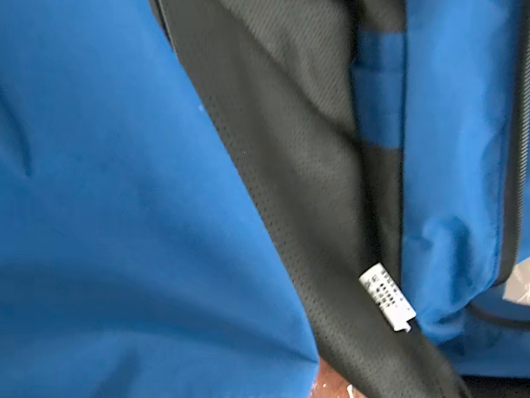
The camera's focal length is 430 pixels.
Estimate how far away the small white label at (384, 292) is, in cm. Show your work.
Physical size ≈ 3.7 cm
Edges: (368, 269), (410, 328)
Apparent size = sqrt((410 - 368)^2 + (328 - 269)^2) = 72 px
Depth = focal length * physical size / apparent size = 430 * 3.7 / 72 = 22.1 cm
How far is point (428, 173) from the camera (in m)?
0.23
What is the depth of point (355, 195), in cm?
23.0
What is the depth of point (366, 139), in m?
0.23
